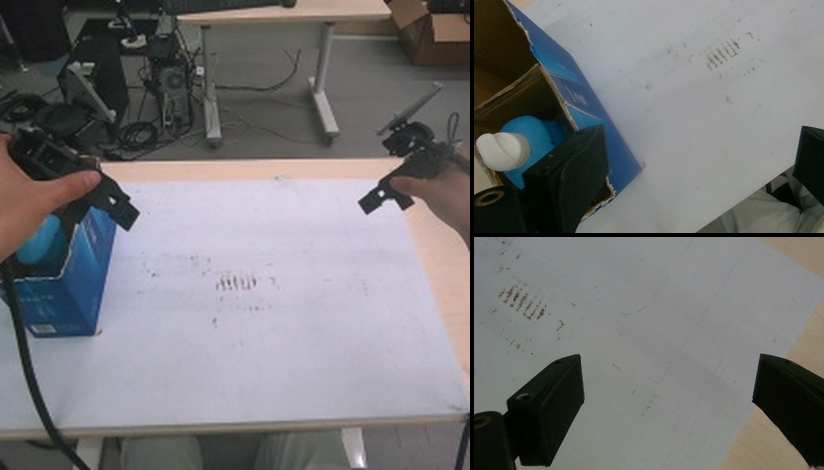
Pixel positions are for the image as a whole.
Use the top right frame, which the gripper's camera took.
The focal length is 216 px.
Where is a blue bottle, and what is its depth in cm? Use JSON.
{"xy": [532, 131], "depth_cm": 20.4}
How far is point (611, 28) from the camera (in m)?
0.390
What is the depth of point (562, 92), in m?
0.222
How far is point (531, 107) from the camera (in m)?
0.277
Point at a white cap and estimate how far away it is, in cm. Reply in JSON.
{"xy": [501, 149], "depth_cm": 17.4}
